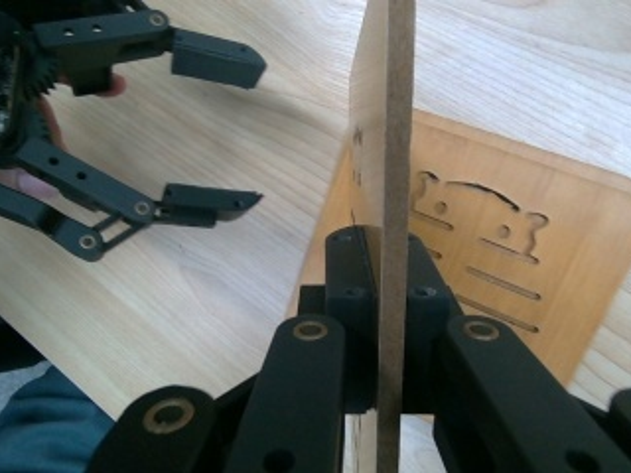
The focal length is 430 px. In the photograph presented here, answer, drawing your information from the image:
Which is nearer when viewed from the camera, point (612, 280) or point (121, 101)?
point (612, 280)

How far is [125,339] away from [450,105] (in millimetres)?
254

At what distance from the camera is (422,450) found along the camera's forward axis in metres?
0.229

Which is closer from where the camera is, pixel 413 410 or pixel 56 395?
pixel 413 410

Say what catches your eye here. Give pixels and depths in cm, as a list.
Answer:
- panel (397,148): 6.8 cm

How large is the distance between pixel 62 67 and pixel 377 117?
15.3 cm

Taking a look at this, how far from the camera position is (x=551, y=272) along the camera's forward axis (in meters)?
0.191

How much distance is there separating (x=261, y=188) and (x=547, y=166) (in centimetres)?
14.8

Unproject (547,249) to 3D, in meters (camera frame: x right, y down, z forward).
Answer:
(0.106, 0.006, 0.191)

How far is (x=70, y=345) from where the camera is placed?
316 mm

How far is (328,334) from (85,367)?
302 mm

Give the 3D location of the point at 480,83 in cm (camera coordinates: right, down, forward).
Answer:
(7.9, -7.3, 20.1)

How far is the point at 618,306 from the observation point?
190 millimetres

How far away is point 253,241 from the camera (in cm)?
25.3

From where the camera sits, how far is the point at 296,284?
24.0 centimetres

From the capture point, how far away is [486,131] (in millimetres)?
202

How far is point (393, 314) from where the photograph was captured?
7.3 cm

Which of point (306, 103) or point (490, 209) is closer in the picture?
point (490, 209)
